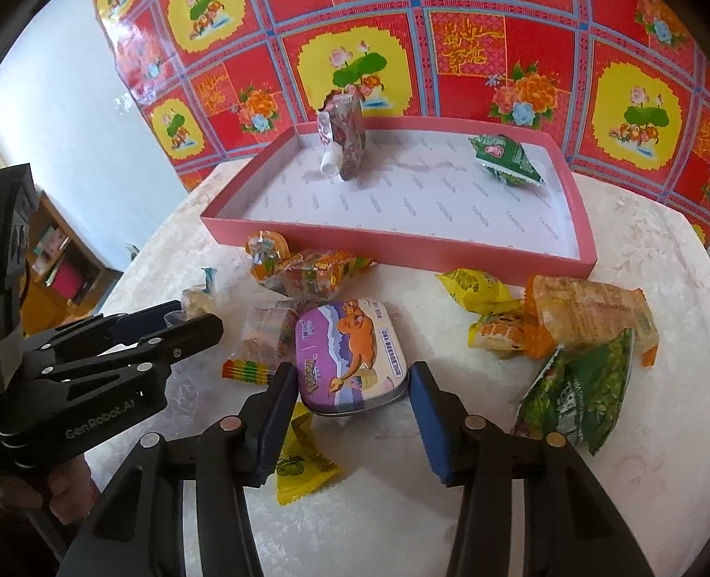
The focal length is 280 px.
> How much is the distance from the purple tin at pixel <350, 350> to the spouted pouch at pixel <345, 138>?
About 173 millimeters.
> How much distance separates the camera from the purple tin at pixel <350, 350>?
125 millimeters or so.
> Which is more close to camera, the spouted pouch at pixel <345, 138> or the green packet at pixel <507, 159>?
The green packet is nearer the lens.
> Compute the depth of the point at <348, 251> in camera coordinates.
It's about 169 millimeters away.
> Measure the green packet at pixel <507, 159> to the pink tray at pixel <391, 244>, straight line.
Roughly 119 millimeters.
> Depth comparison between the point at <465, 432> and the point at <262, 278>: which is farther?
The farther one is the point at <262, 278>.
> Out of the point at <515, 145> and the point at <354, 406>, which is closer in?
The point at <354, 406> is nearer.
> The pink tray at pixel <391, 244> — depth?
Its depth is about 155 millimeters.
